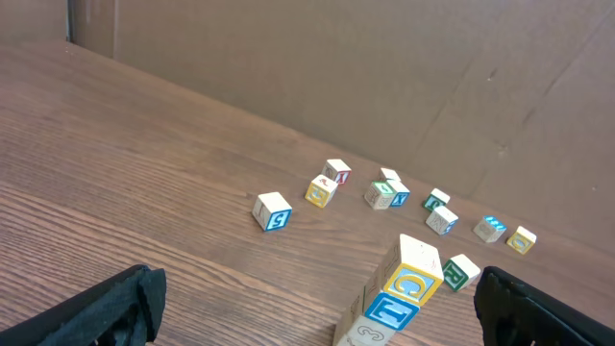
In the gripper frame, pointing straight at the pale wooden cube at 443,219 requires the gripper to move down.
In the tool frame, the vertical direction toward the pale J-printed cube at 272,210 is down.
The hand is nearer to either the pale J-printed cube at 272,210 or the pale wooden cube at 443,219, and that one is the pale J-printed cube.
